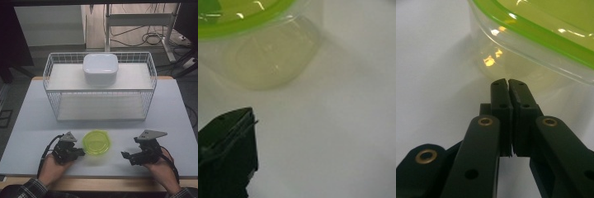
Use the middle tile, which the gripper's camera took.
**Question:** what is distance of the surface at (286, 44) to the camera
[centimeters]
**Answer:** about 21.1 cm

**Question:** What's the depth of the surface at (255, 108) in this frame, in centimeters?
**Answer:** about 18.7 cm

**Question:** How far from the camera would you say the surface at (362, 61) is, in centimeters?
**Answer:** about 18.4 cm

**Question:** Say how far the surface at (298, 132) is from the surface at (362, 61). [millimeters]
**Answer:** about 62 mm

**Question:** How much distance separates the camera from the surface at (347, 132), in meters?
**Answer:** about 0.160 m

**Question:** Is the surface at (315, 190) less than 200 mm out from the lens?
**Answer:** yes

